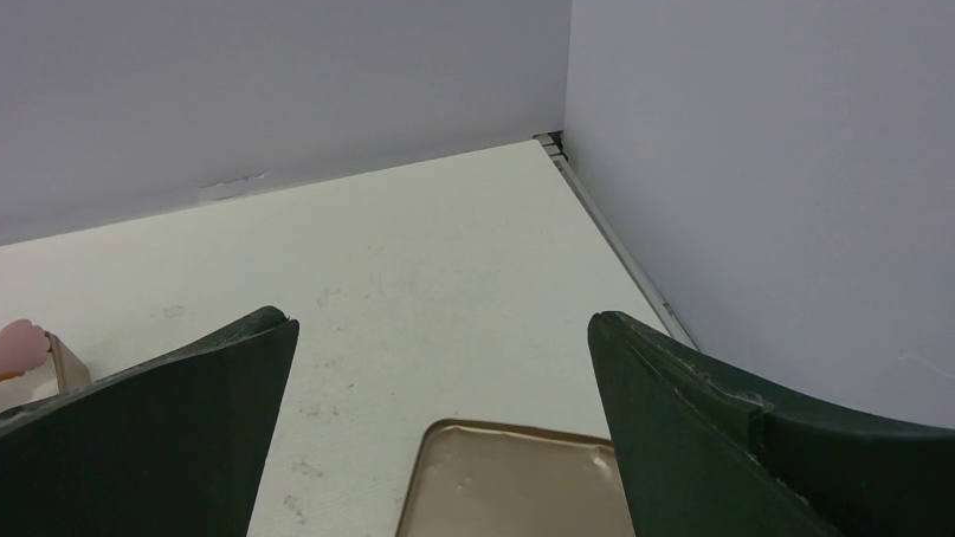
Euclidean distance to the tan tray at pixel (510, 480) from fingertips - 311 mm
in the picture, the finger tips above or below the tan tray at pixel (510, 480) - above
